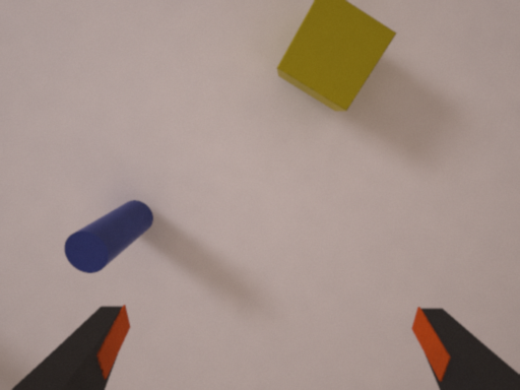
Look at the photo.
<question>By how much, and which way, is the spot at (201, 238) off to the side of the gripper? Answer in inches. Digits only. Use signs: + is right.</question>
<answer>-2.3</answer>
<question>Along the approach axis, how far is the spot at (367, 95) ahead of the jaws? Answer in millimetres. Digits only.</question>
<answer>187</answer>
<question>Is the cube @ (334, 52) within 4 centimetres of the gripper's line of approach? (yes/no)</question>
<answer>no</answer>
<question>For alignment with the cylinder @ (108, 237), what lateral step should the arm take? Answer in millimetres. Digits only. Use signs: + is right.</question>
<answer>-111</answer>
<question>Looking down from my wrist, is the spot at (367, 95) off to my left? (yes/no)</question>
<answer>no</answer>
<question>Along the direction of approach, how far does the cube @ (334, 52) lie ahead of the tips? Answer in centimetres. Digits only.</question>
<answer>14.1</answer>
